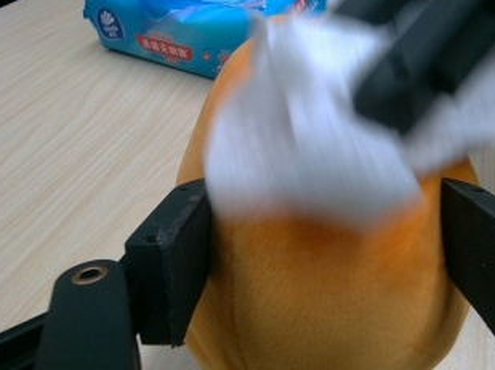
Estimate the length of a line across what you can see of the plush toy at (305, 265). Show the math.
True span ≈ 5.7 cm
Edge pixels: (212, 265), (444, 265)
Span in pixels = 444 - 212 = 232 px
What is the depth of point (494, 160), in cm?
23.3
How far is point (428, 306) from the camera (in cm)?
8.2
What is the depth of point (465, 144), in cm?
8.5
